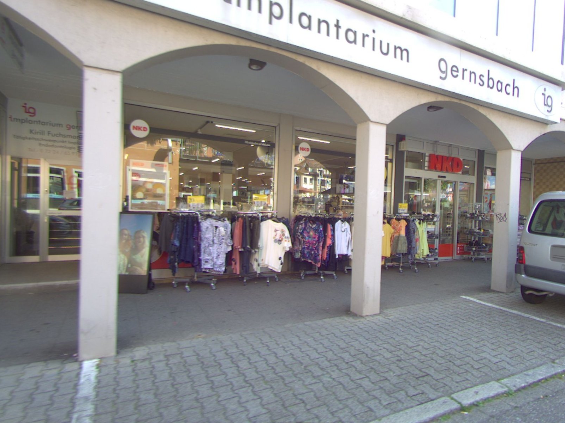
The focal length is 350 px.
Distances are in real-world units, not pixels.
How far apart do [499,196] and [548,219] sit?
1075 mm

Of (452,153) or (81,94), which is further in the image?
(452,153)

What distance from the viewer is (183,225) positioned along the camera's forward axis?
5.57 m

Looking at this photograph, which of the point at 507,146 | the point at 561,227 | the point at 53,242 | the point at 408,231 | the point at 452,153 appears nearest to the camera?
the point at 561,227

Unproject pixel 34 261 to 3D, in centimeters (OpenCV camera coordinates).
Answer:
(-508, 99, 751)

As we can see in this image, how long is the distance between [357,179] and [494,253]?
350cm

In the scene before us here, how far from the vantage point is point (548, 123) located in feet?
21.6

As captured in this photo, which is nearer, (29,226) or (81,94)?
(81,94)

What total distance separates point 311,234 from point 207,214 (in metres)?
1.96

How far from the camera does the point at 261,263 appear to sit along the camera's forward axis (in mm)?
6303

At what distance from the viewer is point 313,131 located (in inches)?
322

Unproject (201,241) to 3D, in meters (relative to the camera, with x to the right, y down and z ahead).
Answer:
(-1.32, 0.47, 5.81)

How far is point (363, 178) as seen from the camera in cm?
474

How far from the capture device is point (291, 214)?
8.21 metres

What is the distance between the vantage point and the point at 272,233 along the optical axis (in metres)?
6.27

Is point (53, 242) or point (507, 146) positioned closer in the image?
point (507, 146)

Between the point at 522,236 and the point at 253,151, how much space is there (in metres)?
8.18

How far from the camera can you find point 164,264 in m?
6.45

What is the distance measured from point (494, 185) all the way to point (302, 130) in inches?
163

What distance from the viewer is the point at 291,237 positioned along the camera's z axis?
7.04 meters

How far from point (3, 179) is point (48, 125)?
1.33m

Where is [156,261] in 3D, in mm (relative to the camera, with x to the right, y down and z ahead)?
(-2263, 871, 6455)

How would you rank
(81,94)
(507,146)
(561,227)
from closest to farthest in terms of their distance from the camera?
(81,94) → (561,227) → (507,146)
